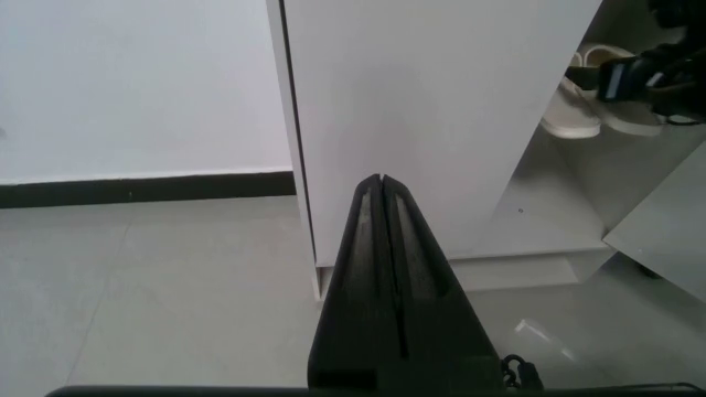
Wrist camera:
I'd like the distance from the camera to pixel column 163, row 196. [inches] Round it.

31

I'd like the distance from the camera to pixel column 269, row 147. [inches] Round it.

29

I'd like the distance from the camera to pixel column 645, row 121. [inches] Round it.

16

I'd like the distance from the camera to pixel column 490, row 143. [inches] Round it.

15

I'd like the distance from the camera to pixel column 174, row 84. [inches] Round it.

25

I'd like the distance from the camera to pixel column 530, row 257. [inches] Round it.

29

